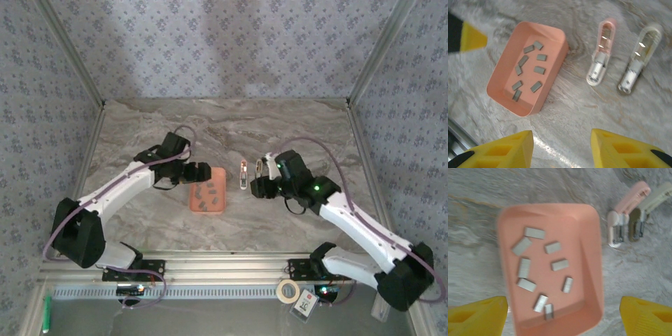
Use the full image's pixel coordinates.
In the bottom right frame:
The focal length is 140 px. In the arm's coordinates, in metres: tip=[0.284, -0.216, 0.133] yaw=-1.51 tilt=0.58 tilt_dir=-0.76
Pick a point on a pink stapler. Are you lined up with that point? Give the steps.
Pink stapler: pixel (624, 213)
Where the gripper would land: (529, 272)
Error right in the picture ≈ 0.162 m
Error up in the picture ≈ 0.093 m
Picture right, in the arm's axes = (cos(yaw), sin(yaw)) = (cos(-1.51), sin(-1.51)) = (0.061, -0.998)
Picture up, in the arm's axes = (-sin(yaw), cos(yaw)) = (0.998, 0.061)
Move = error right × picture right + error up × picture up = 0.162 × (0.061, -0.998) + 0.093 × (0.998, 0.061) = (0.103, -0.156) m
New position = tip + move = (0.284, -0.216) + (0.103, -0.156) = (0.387, -0.372) m
Distance to move = √(0.103² + (-0.156)²) = 0.187 m
Lined up (within 0.02 m)? 0.187 ≥ 0.02, so no
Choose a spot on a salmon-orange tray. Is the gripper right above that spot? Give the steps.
Salmon-orange tray: pixel (595, 273)
Where the gripper would land: (529, 272)
Error right in the picture ≈ 0.096 m
Error up in the picture ≈ -0.005 m
Picture right, in the arm's axes = (cos(yaw), sin(yaw)) = (cos(-1.51), sin(-1.51)) = (0.061, -0.998)
Picture up, in the arm's axes = (-sin(yaw), cos(yaw)) = (0.998, 0.061)
Move = error right × picture right + error up × picture up = 0.096 × (0.061, -0.998) + (-0.005) × (0.998, 0.061) = (0.001, -0.096) m
New position = tip + move = (0.284, -0.216) + (0.001, -0.096) = (0.285, -0.312) m
Distance to move = √(0.001² + (-0.096)²) = 0.096 m
Lined up (within 0.02 m)? 0.096 ≥ 0.02, so no
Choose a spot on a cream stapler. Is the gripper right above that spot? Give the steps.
Cream stapler: pixel (647, 206)
Where the gripper would land: (529, 272)
Error right in the picture ≈ 0.203 m
Error up in the picture ≈ 0.107 m
Picture right, in the arm's axes = (cos(yaw), sin(yaw)) = (cos(-1.51), sin(-1.51)) = (0.061, -0.998)
Picture up, in the arm's axes = (-sin(yaw), cos(yaw)) = (0.998, 0.061)
Move = error right × picture right + error up × picture up = 0.203 × (0.061, -0.998) + 0.107 × (0.998, 0.061) = (0.119, -0.196) m
New position = tip + move = (0.284, -0.216) + (0.119, -0.196) = (0.403, -0.412) m
Distance to move = √(0.119² + (-0.196)²) = 0.229 m
Lined up (within 0.02 m)? 0.229 ≥ 0.02, so no
